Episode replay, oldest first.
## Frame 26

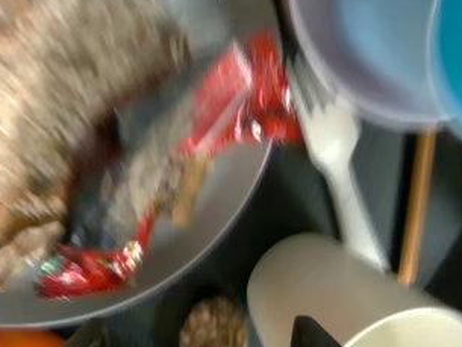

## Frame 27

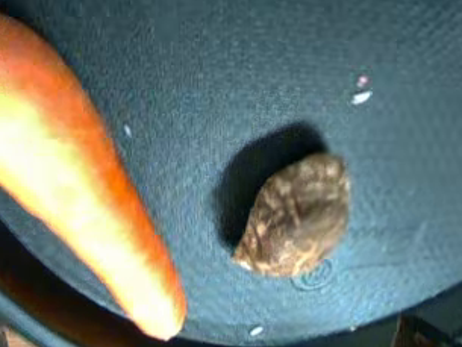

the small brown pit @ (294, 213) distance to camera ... 0.175m.
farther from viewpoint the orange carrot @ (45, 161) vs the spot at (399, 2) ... The spot at (399, 2).
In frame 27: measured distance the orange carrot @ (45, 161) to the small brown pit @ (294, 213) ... 0.089m.
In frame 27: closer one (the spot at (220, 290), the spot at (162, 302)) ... The spot at (162, 302).
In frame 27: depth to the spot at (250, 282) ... 0.211m.
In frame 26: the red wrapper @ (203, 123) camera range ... 0.160m.
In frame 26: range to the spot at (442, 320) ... 0.189m.
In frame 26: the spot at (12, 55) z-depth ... 0.160m.
